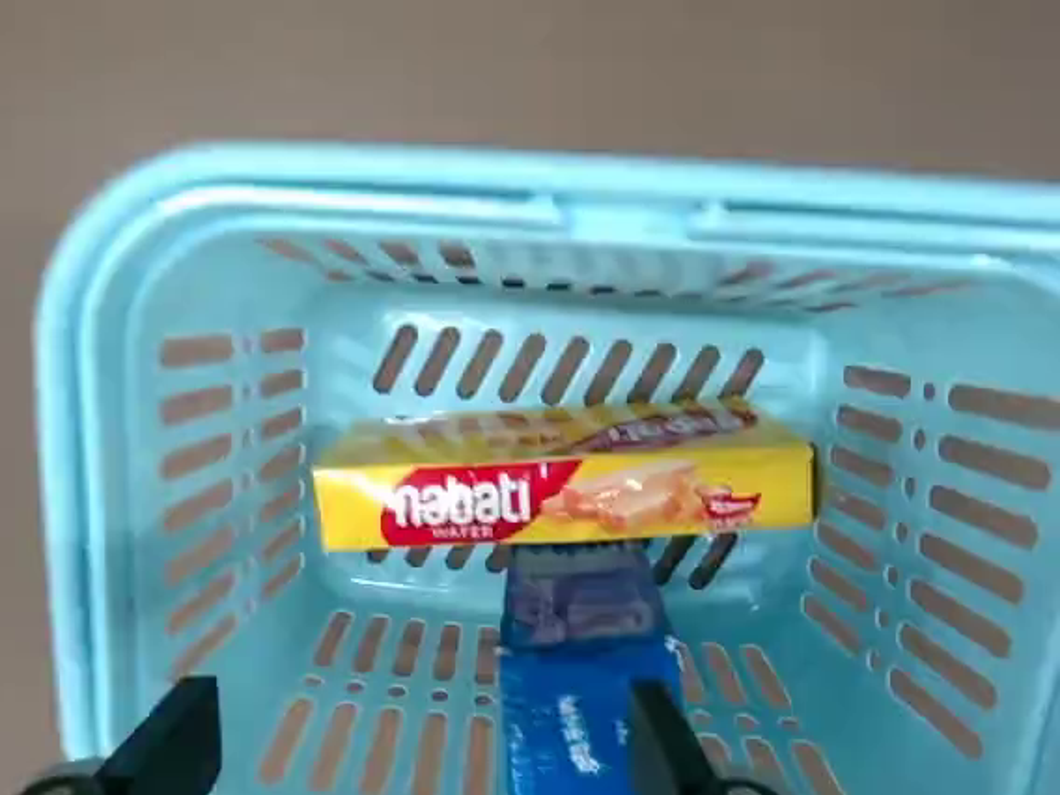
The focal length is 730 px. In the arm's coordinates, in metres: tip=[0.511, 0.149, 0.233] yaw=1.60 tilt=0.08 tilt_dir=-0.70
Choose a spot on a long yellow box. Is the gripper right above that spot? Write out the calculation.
Long yellow box: pixel (566, 495)
Where the gripper would land: (468, 521)
Error right in the image ≈ 0.038 m
Error up in the image ≈ 0.011 m
Image right, in the arm's axes = (cos(yaw), sin(yaw)) = (cos(1.60), sin(1.60)) = (-0.029, 1.000)
Image up, in the arm's axes = (-sin(yaw), cos(yaw)) = (-1.000, -0.029)
Move = error right × image right + error up × image up = 0.038 × (-0.029, 1.000) + 0.011 × (-1.000, -0.029) = (-0.012, 0.038) m
New position = tip + move = (0.511, 0.149) + (-0.012, 0.038) = (0.499, 0.187) m
Length of the move = √((-0.012)² + 0.038²) = 0.040 m
Lined up (within 0.02 m)? 0.040 ≥ 0.02, so no
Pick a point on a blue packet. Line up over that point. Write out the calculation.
Blue packet: pixel (585, 717)
Where the gripper would land: (468, 521)
Error right in the image ≈ 0.040 m
Error up in the image ≈ -0.039 m
Image right, in the arm's axes = (cos(yaw), sin(yaw)) = (cos(1.60), sin(1.60)) = (-0.029, 1.000)
Image up, in the arm's axes = (-sin(yaw), cos(yaw)) = (-1.000, -0.029)
Move = error right × image right + error up × image up = 0.040 × (-0.029, 1.000) + (-0.039) × (-1.000, -0.029) = (0.038, 0.041) m
New position = tip + move = (0.511, 0.149) + (0.038, 0.041) = (0.549, 0.190) m
Length of the move = √(0.038² + 0.041²) = 0.056 m
Lined up before moving (within 0.02 m)? 0.056 ≥ 0.02, so no
